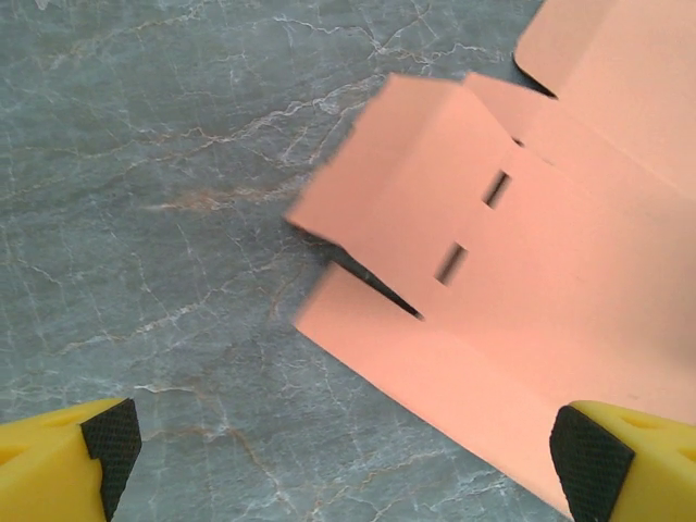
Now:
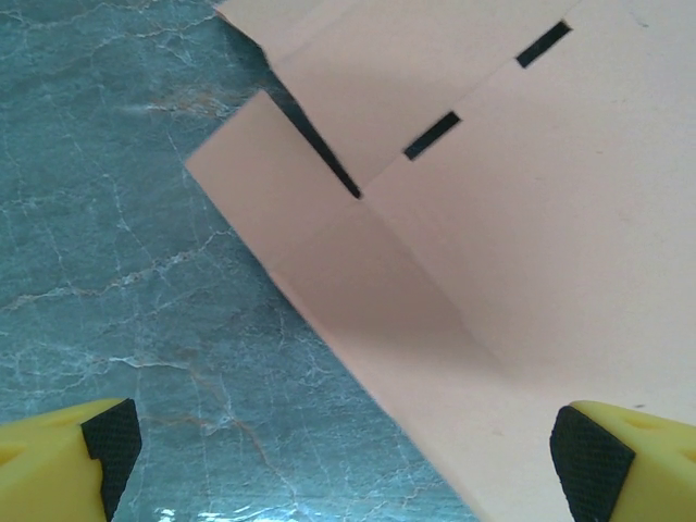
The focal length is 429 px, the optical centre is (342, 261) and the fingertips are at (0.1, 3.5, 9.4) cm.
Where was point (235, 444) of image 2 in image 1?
[230, 447]
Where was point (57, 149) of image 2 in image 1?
[98, 237]
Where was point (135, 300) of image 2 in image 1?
[154, 342]
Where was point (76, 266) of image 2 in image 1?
[110, 319]
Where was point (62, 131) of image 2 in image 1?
[102, 225]
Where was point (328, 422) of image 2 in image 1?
[300, 426]
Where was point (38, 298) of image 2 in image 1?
[81, 344]
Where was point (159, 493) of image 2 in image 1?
[172, 491]
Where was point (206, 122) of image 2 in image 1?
[204, 214]
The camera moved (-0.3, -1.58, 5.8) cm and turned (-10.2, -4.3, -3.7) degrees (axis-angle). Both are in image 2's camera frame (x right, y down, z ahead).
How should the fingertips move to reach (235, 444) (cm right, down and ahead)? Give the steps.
Match in image 1: (230, 447)
Lens distortion: small
Without the rotation = (230, 447) rotated by (10.2, 4.3, 3.7) degrees = (261, 354)
Disparity in y = 354 - 444 = -90 px
Pixels from centre = 354 - 261 = 93 px
Depth = (focal length * move down - pixels from centre * move ahead) / disparity = (429 * (-1.58) - 93 * 5.8) / (-90) = (-677.82 - 539.4) / (-90) = -1217.22 / (-90) = 13.5 cm
Right of the camera = (x - centre x) * depth / focal length = (235 - 342) * 13.5 / 429 = -3.4 cm
Down from the camera = (y - centre y) * depth / focal length = (444 - 261) * 13.5 / 429 = 5.8 cm
Offset = (right, down, depth) - fingertips = (-3.4, 5.8, 13.5) - (0.1, 3.5, 9.4) = (-3.5, 2.3, 4.1) cm
Between the fingers? no
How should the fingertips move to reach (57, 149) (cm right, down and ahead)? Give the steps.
Match in image 1: (98, 237)
Lens distortion: small
Without the rotation = (98, 237) rotated by (10.2, 4.3, 3.7) degrees = (137, 147)
Disparity in x = 137 - 57 = 80 px
Pixels from centre = 137 - 342 = -205 px
Depth = (focal length * move right - pixels from centre * move ahead) / disparity = (429 * (-0.3) - (-205) * 5.8) / 80 = (-128.7 - (-1189)) / 80 = 1060.3 / 80 = 13.3 cm
Right of the camera = (x - centre x) * depth / focal length = (57 - 342) * 13.3 / 429 = -8.8 cm
Down from the camera = (y - centre y) * depth / focal length = (149 - 261) * 13.3 / 429 = -3.5 cm
Offset = (right, down, depth) - fingertips = (-8.8, -3.5, 13.3) - (0.1, 3.5, 9.4) = (-8.9, -7.0, 3.9) cm
Between the fingers? no
